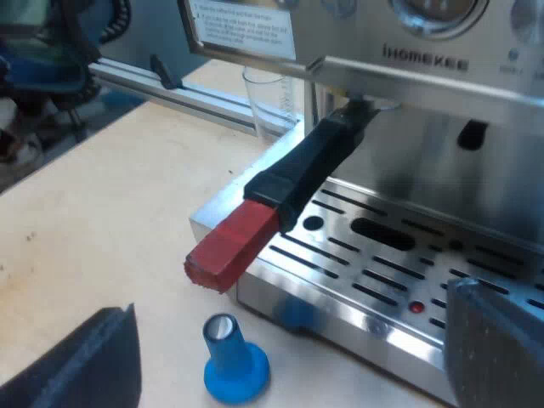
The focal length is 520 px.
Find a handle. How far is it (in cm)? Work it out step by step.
Location: (316, 161)
Endpoints: (258, 173), (302, 209)
Span in pixels = √((302 - 258)² + (209 - 173)²) = 57 px
True span ≈ 2.9 cm
Distance = focal length × true span / span in pixels = 520 × 2.9 / 57 = 26.5 cm
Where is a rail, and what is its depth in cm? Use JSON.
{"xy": [204, 100], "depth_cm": 67.1}
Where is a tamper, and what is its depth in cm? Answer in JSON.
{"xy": [231, 357], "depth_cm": 36.5}
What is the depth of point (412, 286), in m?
0.378
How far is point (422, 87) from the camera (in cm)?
23.6
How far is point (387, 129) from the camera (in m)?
0.410
